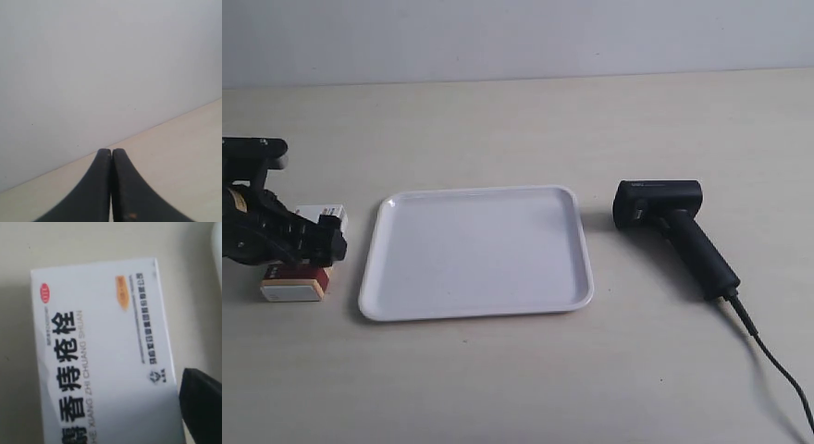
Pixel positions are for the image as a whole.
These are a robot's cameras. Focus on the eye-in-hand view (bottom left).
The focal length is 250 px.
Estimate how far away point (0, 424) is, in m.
0.13
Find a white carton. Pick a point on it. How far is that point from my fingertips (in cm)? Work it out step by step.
Where the fingertips would meet: at (85, 384), depth ≈ 12.0 cm
White carton: at (104, 359), depth ≈ 9.7 cm
Forward = object depth - fingertip depth = 9.7 - 12.0 = -2.3 cm
Right of the fingertips ≈ 0.7 cm
Down from the fingertips ≈ -1.6 cm
Total distance = sqrt(forward^2 + right^2 + down^2) = sqrt((-2.3)^2 + 0.7^2 + (-1.6)^2) = 2.9 cm
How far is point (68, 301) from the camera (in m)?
0.10
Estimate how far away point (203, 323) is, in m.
0.14
